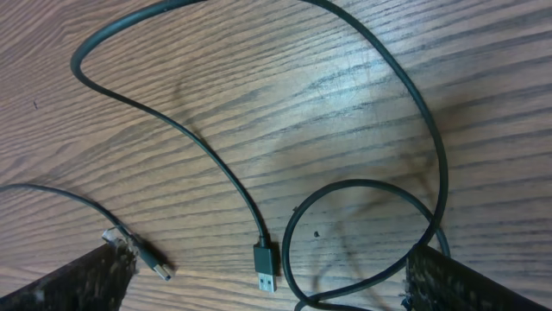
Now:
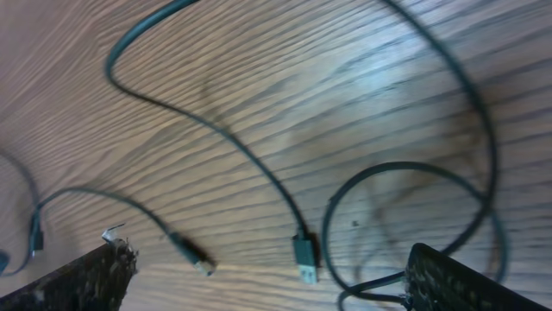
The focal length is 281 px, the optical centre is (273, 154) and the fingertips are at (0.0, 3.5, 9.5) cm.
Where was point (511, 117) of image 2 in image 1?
[460, 145]
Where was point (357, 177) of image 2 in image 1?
[322, 190]
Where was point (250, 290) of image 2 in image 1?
[208, 297]
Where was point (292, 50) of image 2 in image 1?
[268, 62]
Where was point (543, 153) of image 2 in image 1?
[483, 178]
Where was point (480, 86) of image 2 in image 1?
[436, 114]
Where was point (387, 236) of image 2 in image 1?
[346, 247]
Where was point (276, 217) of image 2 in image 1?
[240, 224]
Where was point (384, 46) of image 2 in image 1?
[354, 68]
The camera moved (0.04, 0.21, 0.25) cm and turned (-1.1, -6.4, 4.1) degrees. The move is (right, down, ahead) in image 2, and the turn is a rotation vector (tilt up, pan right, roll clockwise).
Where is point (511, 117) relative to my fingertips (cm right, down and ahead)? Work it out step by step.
Match in image 1: (460, 145)
Lens distortion: small
Corrected for the turn = (460, 145) rotated by (1.1, 6.4, -4.1) degrees = (508, 123)
Shift in y = 123 - 117 = 6 px, too small to triangulate
Depth by eye ≈ 12.0 cm
Right of the camera = (x - centre x) * depth / focal length = (511 - 273) * 12.0 / 281 = 10.2 cm
Down from the camera = (y - centre y) * depth / focal length = (117 - 154) * 12.0 / 281 = -1.6 cm
Offset = (right, down, depth) - fingertips = (10.2, -1.6, 12.0) - (0.0, 3.5, 9.5) = (10.2, -5.1, 2.5) cm
Between the fingers? no
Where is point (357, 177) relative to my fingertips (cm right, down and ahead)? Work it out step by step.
Match in image 1: (322, 190)
Lens distortion: small
Corrected for the turn = (322, 190) rotated by (1.1, 6.4, -4.1) degrees = (357, 181)
Shift in y = 181 - 177 = 4 px, too small to triangulate
Depth by eye ≈ 15.9 cm
Right of the camera = (x - centre x) * depth / focal length = (357 - 273) * 15.9 / 281 = 4.8 cm
Down from the camera = (y - centre y) * depth / focal length = (177 - 154) * 15.9 / 281 = 1.3 cm
Offset = (right, down, depth) - fingertips = (4.8, 1.3, 15.9) - (0.0, 3.5, 9.5) = (4.8, -2.2, 6.4) cm
Between the fingers? no
